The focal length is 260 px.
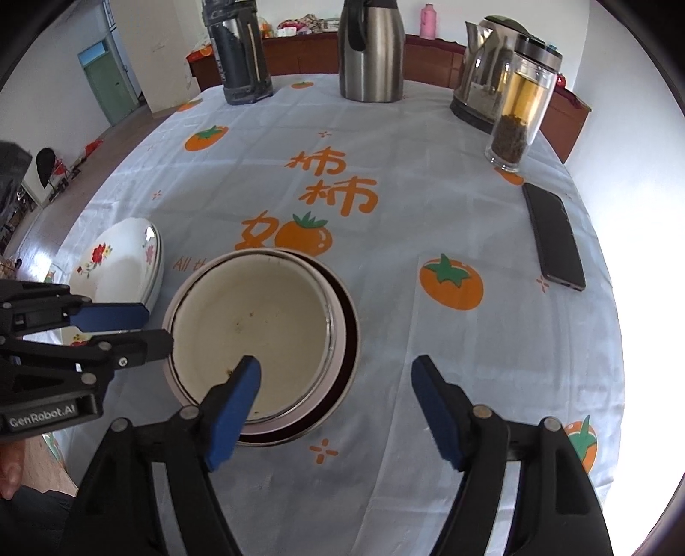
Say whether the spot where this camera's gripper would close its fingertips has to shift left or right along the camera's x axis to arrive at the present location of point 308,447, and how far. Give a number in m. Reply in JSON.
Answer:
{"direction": "left", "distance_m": 0.020}

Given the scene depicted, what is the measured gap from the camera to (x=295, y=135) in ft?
1.146

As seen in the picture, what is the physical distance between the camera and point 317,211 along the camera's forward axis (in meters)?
0.268

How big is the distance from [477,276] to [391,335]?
105 mm

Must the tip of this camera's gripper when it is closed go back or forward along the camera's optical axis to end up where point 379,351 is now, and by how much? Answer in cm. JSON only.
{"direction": "forward", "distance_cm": 7.0}

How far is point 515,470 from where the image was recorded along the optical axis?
14.2 centimetres

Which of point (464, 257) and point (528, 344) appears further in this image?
point (464, 257)

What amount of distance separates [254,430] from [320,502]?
9.7 centimetres

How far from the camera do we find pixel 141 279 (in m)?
0.223

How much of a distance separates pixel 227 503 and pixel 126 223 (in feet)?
1.045

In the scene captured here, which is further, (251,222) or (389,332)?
(251,222)

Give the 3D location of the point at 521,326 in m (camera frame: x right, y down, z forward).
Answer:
(0.174, 0.032, 0.199)

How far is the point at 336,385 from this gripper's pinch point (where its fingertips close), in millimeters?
11

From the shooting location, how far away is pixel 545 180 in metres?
0.295

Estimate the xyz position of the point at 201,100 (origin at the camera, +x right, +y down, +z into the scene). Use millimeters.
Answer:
(-377, -544, 520)

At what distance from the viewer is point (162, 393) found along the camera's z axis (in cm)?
18.9

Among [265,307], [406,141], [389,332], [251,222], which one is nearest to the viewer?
[265,307]

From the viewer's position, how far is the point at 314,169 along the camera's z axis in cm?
30.4

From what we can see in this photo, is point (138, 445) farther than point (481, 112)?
No

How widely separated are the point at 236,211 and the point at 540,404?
37.3 cm

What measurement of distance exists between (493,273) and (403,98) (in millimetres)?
424

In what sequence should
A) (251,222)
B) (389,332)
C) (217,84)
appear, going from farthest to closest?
(217,84)
(251,222)
(389,332)

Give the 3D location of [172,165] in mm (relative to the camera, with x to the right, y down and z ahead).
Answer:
(-286, -224, 356)

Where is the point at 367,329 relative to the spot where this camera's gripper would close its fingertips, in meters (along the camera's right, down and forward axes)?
(0.025, -0.007, 0.079)

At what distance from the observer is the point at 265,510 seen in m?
0.145

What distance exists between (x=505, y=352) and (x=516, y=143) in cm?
29.7

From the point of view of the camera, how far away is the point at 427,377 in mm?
100
